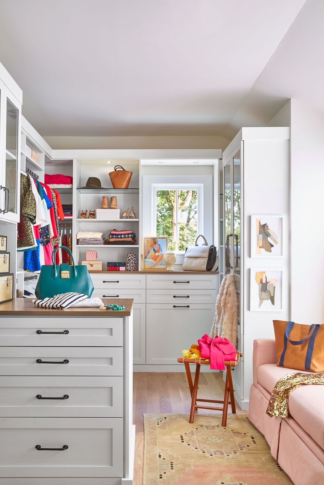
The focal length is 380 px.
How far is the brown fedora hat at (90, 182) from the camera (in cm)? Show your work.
Edges: (81, 188), (101, 188)
Physical span ≈ 21.9 cm
Span in pixels = 101 - 81 = 20 px
Distance = focal length × physical span / span in pixels = 380 × 21.9 / 20 = 416.1 cm
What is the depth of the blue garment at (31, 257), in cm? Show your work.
Edges: (36, 239), (38, 271)
Physical span ≈ 26.7 cm
Span in pixels = √((38 - 36)² + (271 - 239)²) = 32 px
Distance = focal length × physical span / span in pixels = 380 × 26.7 / 32 = 317.1 cm
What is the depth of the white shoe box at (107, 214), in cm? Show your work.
Edges: (95, 214), (120, 214)
Physical span ≈ 27.3 cm
Span in pixels = 120 - 95 = 25 px
Distance = focal length × physical span / span in pixels = 380 × 27.3 / 25 = 415.0 cm
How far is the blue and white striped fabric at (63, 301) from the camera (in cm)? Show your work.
Edges: (35, 306), (87, 295)
Physical span ≈ 27.9 cm
Span in pixels = √((87 - 35)² + (306 - 295)²) = 53 px
Distance = focal length × physical span / span in pixels = 380 × 27.9 / 53 = 200.0 cm
